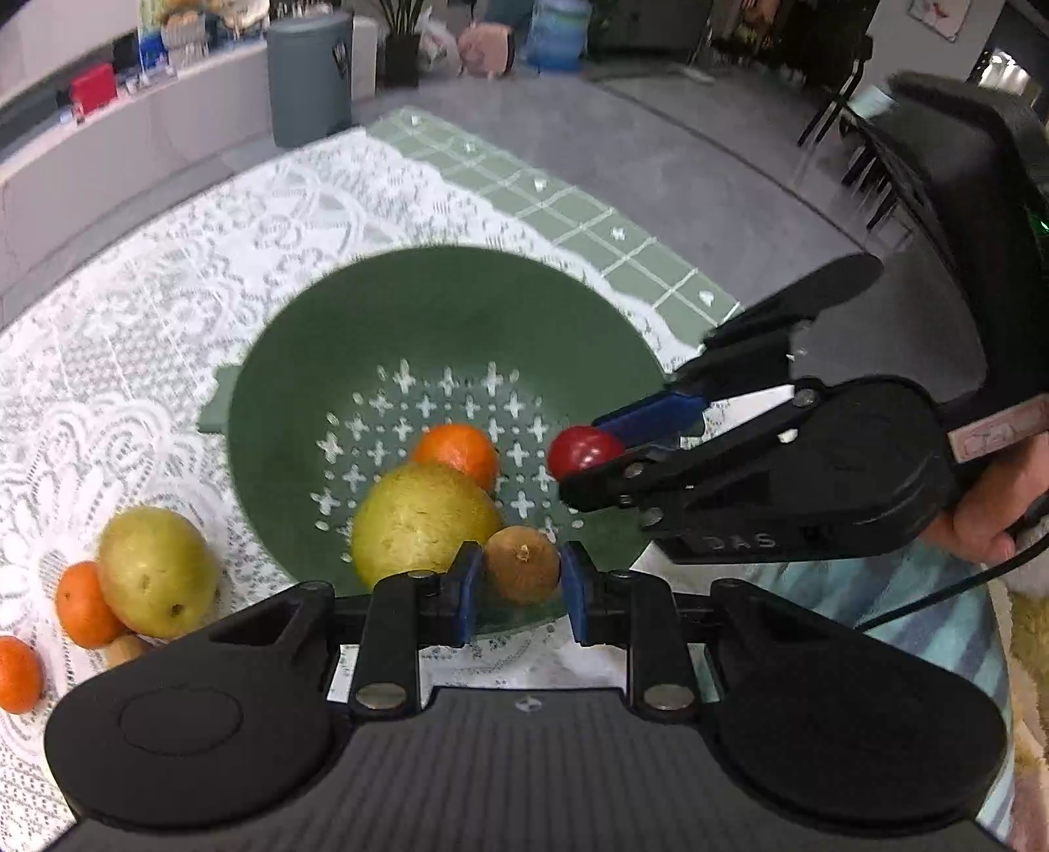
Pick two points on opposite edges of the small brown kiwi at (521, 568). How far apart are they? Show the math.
Actual size ≈ 2.5 cm
Endpoints: (521, 526), (521, 603)
Size in the image = 603 - 526 = 77 px
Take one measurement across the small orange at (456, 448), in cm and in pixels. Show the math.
Actual size ≈ 4.0 cm
Endpoints: (423, 434), (498, 466)
Size in the image = sqrt((498 - 423)^2 + (466 - 434)^2) = 82 px
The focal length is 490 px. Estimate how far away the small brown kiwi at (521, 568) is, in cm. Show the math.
Distance from the camera = focal length * actual size / size in the image = 490 * 2.5 / 77 = 15.9 cm
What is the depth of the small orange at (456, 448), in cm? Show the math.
Distance from the camera = focal length * actual size / size in the image = 490 * 4.0 / 82 = 23.9 cm
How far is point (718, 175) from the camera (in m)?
1.471
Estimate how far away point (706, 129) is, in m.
1.739
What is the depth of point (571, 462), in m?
0.201
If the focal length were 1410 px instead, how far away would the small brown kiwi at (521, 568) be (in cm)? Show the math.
Distance from the camera = focal length * actual size / size in the image = 1410 * 2.5 / 77 = 45.8 cm
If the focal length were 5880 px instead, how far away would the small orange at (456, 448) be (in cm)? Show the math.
Distance from the camera = focal length * actual size / size in the image = 5880 * 4.0 / 82 = 286.8 cm
